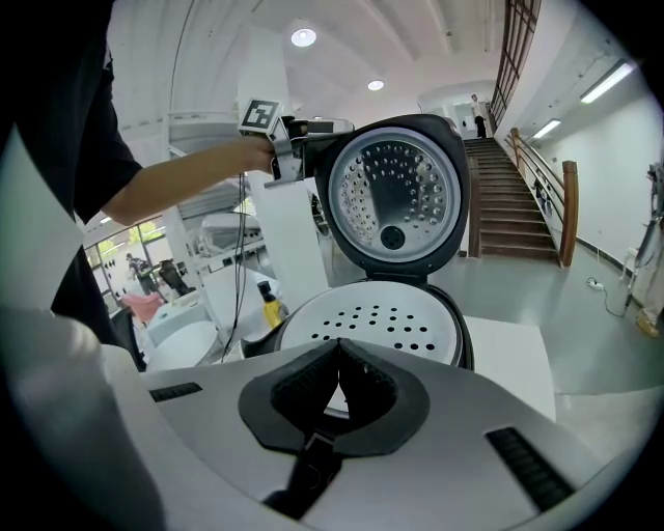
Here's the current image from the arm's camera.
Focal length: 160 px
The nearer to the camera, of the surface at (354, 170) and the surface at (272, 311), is the surface at (354, 170).
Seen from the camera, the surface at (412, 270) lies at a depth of 27.0 cm.
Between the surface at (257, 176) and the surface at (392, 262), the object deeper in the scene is the surface at (257, 176).
